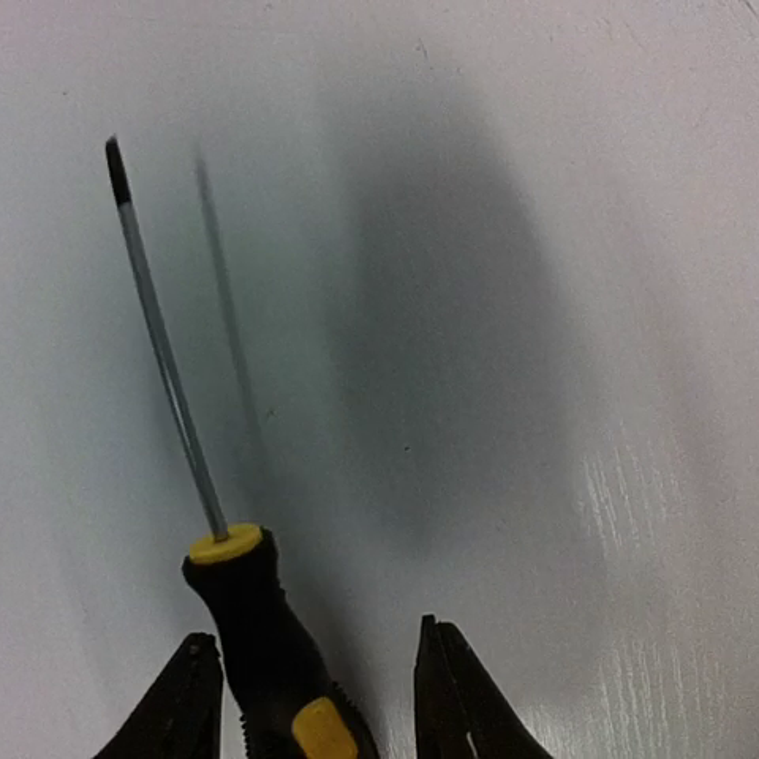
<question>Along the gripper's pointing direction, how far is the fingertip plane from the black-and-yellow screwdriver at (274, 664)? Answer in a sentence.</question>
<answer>Moving straight along its axis, the tool tip reaches the level of the black-and-yellow screwdriver at (274, 664) after 0.7 cm.</answer>
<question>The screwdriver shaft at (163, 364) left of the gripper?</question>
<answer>yep</answer>
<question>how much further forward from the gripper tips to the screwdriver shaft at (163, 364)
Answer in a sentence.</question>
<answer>Looking down the gripper's axis, the fingertips are behind the screwdriver shaft at (163, 364) by 5.6 cm.</answer>
